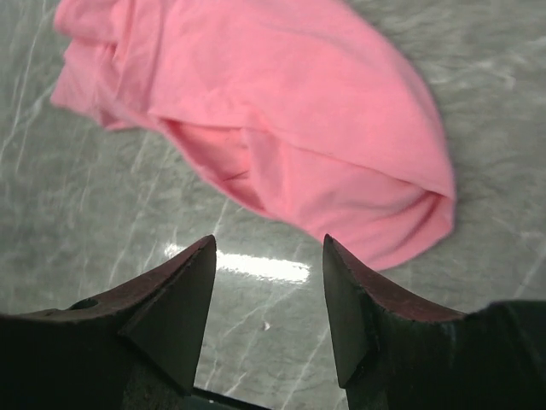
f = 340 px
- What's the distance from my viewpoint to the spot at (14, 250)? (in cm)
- Maybe 38.1 centimeters.
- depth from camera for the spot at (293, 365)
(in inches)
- About 11.2 inches.
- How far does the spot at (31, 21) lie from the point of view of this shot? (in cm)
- Approximately 36.2 centimeters.
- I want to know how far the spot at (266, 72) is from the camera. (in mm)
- Maybe 251 millimeters.
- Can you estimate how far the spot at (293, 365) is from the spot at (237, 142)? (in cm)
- Just about 19.4 centimeters.
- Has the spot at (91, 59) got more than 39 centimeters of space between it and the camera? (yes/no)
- no
